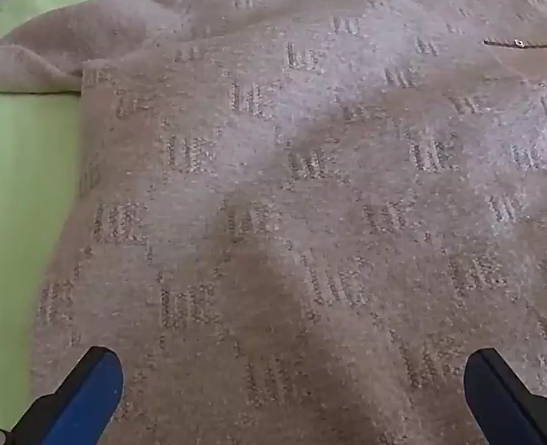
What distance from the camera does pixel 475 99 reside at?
0.761ft

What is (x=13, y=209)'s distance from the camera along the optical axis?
0.232m

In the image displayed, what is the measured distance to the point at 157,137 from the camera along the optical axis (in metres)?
0.214

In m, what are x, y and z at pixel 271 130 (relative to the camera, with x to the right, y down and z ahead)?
(-0.002, -0.050, 0.224)

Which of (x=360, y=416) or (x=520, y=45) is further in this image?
(x=520, y=45)

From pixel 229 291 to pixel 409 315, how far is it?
0.259 feet

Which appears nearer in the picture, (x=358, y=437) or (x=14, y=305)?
(x=358, y=437)

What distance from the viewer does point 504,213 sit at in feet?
0.628

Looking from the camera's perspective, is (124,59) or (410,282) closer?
(410,282)

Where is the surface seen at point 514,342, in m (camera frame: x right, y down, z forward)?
(0.105, 0.052, 0.155)

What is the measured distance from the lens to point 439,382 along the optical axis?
15.0 centimetres

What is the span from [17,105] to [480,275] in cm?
34.9

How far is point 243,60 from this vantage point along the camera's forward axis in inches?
9.39

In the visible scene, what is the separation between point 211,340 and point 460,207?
0.446ft

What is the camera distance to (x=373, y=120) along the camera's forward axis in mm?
229

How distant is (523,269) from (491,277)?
1.9 cm

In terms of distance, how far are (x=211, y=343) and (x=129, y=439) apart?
55 mm

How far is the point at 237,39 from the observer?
0.250m

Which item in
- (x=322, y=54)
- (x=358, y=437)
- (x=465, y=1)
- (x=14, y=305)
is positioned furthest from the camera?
(x=465, y=1)

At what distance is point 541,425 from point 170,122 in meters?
0.211

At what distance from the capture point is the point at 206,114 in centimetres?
22.1

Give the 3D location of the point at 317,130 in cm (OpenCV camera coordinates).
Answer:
(2.4, -5.1, 22.7)

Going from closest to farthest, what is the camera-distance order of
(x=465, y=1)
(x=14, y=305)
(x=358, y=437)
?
(x=358, y=437) < (x=14, y=305) < (x=465, y=1)
